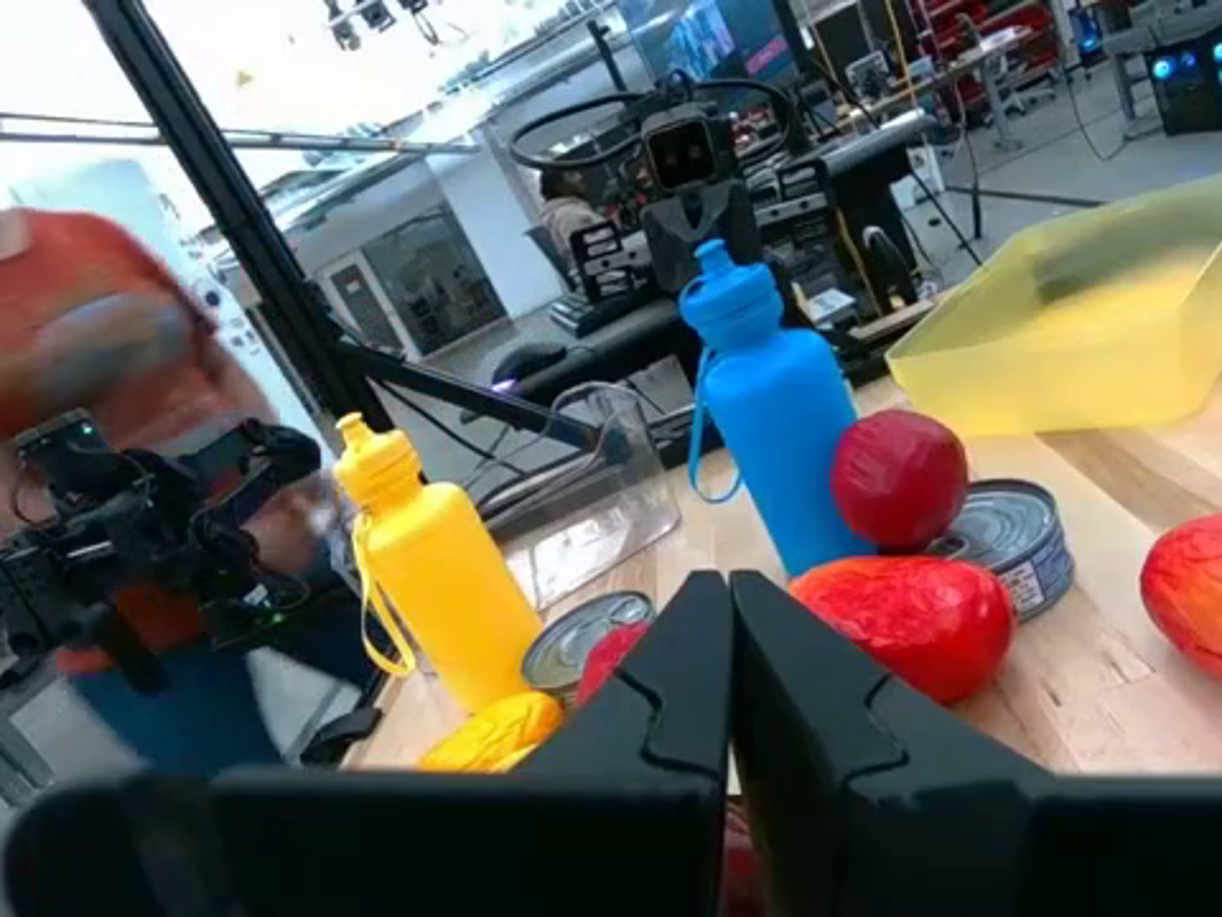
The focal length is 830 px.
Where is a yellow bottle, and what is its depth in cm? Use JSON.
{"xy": [423, 543], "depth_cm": 47.3}
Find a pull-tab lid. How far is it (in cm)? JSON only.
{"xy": [729, 296], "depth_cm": 42.4}
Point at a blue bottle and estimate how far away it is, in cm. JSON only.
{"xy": [775, 393], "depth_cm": 42.6}
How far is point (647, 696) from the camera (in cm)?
7.0
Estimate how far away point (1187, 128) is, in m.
4.591
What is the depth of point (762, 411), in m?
0.430
